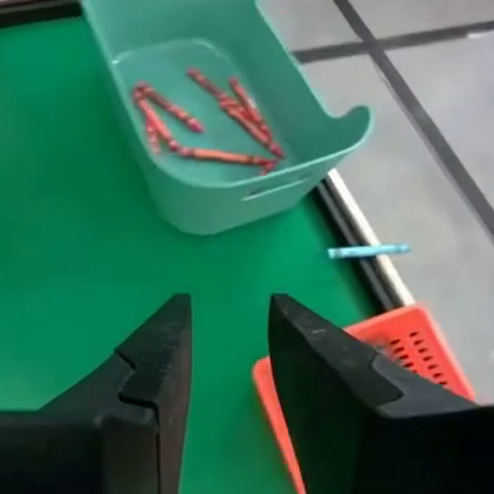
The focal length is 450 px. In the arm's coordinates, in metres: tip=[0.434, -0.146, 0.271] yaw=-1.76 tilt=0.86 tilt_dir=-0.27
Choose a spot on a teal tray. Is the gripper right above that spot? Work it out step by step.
Teal tray: pixel (235, 131)
Where the gripper would land: (176, 432)
Offset right in the picture: about 0.053 m
Offset up in the picture: about 0.293 m
Picture right, in the arm's axes = (cos(yaw), sin(yaw)) = (cos(-1.76), sin(-1.76)) = (-0.188, -0.982)
Picture up, in the arm's axes = (-sin(yaw), cos(yaw)) = (0.982, -0.188)
Move = offset right * picture right + offset up * picture up = 0.053 * (-0.188, -0.982) + 0.293 * (0.982, -0.188) = (0.278, -0.107) m
Goal = tip + move = (0.434, -0.146) + (0.278, -0.107) = (0.712, -0.253) m
Distance to move = sqrt(0.278^2 + (-0.107)^2) = 0.298 m
Lined up (within 0.02 m)? 0.298 >= 0.02, so no
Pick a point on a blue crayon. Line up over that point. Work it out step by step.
Blue crayon: pixel (368, 251)
Where the gripper would land: (176, 432)
Offset right in the picture: about 0.170 m
Offset up in the picture: about 0.153 m
Picture right, in the arm's axes = (cos(yaw), sin(yaw)) = (cos(-1.76), sin(-1.76)) = (-0.188, -0.982)
Picture up, in the arm's axes = (-sin(yaw), cos(yaw)) = (0.982, -0.188)
Move = offset right * picture right + offset up * picture up = 0.170 * (-0.188, -0.982) + 0.153 * (0.982, -0.188) = (0.118, -0.196) m
Goal = tip + move = (0.434, -0.146) + (0.118, -0.196) = (0.552, -0.342) m
Distance to move = sqrt(0.118^2 + (-0.196)^2) = 0.229 m
Lined up already (within 0.02 m)? 0.229 >= 0.02, so no
